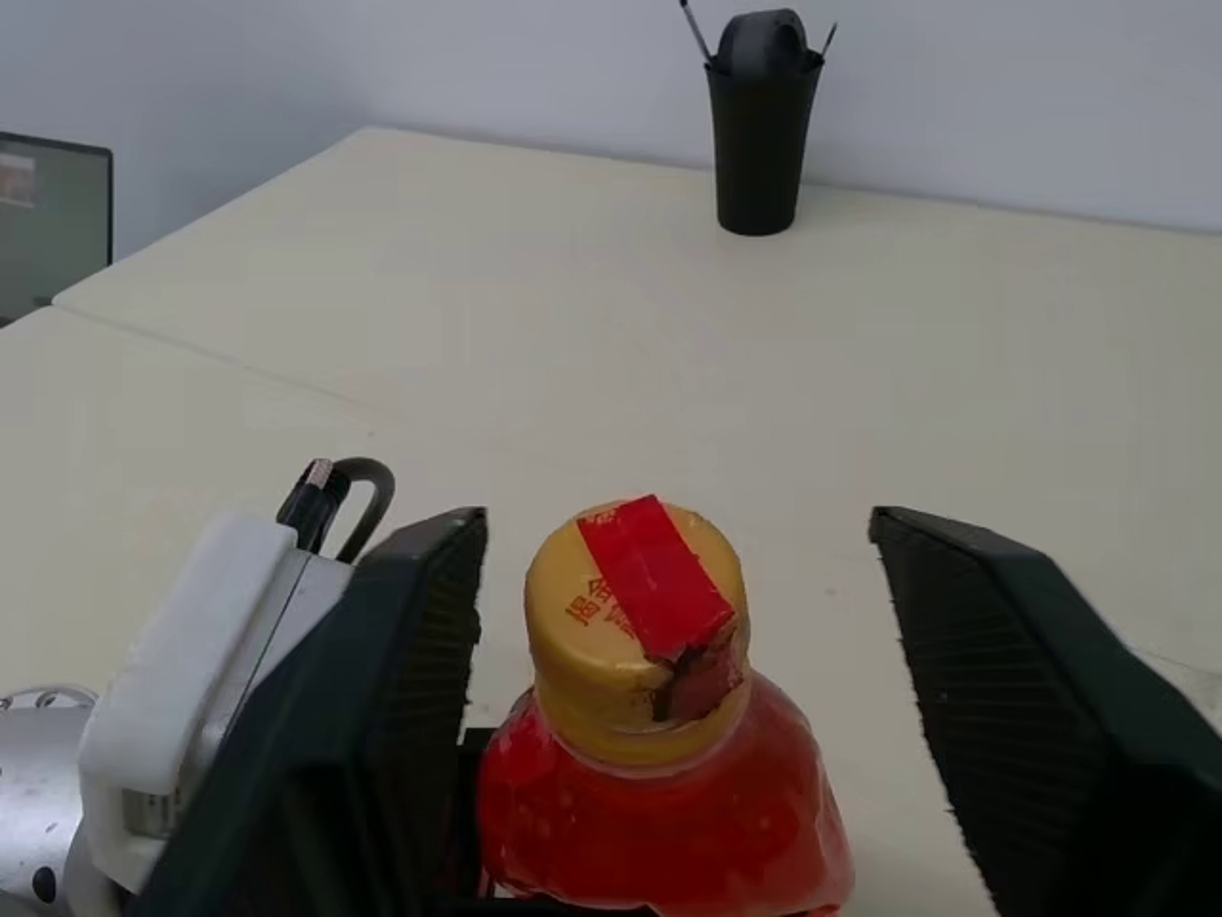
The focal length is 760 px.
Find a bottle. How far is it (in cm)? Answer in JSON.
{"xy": [655, 778], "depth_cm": 10.1}
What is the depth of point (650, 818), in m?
0.106
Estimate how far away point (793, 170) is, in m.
0.549
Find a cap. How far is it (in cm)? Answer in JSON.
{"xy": [625, 705], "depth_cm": 8.8}
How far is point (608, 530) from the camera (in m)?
0.091
